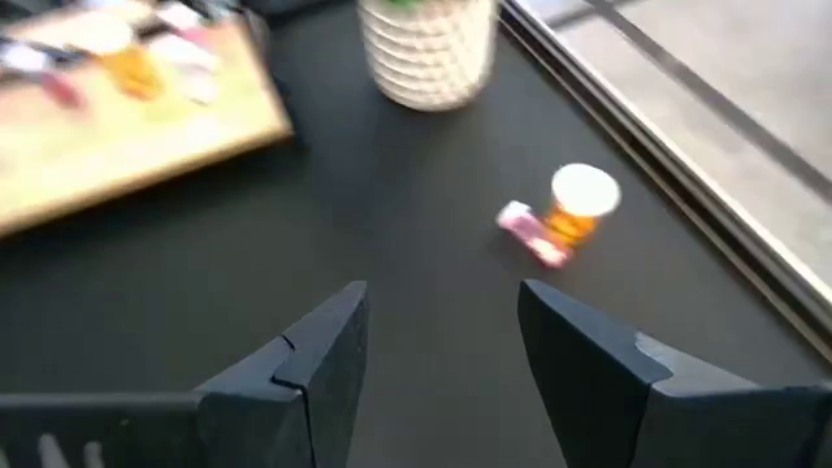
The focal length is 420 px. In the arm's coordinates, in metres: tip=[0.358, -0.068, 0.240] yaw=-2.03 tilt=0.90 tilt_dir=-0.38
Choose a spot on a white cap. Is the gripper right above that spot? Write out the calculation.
White cap: at (585, 187)
Spot straight below the gripper: (461, 422)
Offset right in the image: about 0.108 m
Offset up in the image: about 0.163 m
Image right, in the arm's axes = (cos(yaw), sin(yaw)) = (cos(-2.03), sin(-2.03)) = (-0.443, -0.896)
Image up, in the arm's axes = (-sin(yaw), cos(yaw)) = (0.896, -0.443)
Move = offset right * image right + offset up * image up = 0.108 * (-0.443, -0.896) + 0.163 * (0.896, -0.443) = (0.098, -0.169) m
Target = tip + move = (0.358, -0.068) + (0.098, -0.169) = (0.456, -0.237) m
Length of the move = sqrt(0.098^2 + (-0.169)^2) = 0.195 m
Lined up (within 0.02 m)? 0.195 >= 0.02, so no
